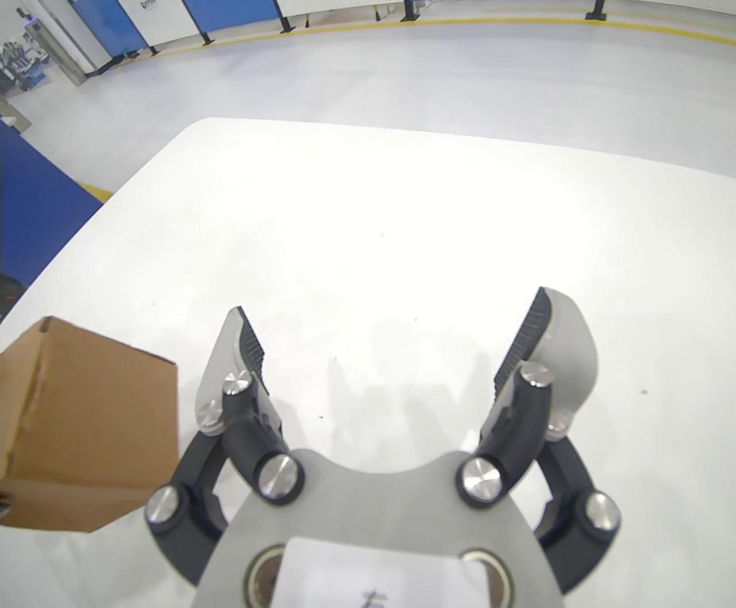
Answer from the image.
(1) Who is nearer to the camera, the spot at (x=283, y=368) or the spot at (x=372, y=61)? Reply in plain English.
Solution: The spot at (x=283, y=368), I think.
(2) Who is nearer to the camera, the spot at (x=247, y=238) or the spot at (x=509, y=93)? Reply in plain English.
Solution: The spot at (x=247, y=238), I think.
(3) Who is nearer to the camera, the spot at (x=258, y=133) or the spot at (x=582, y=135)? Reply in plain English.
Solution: The spot at (x=258, y=133), I think.
